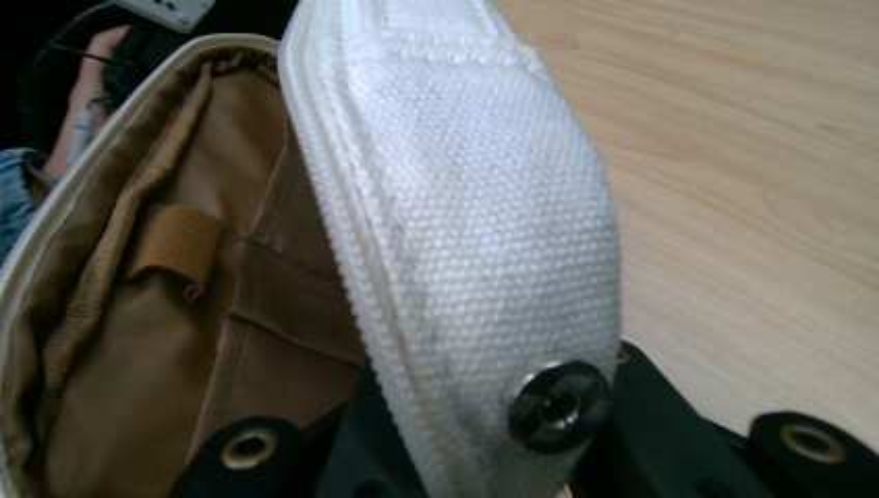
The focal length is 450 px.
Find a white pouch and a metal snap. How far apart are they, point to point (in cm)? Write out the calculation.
White pouch: pixel (467, 208), depth ≈ 6.2 cm
Metal snap: pixel (558, 405), depth ≈ 6.1 cm
Difference across the image ≈ 3.0 cm
Depth difference = 6.2 - 6.1 = 0.1 cm
Total distance = √(difference across the image² + depth difference²) = √(3.0² + 0.1²) = 3.0 cm
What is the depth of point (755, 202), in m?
0.230
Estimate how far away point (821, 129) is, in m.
0.247
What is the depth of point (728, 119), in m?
0.269
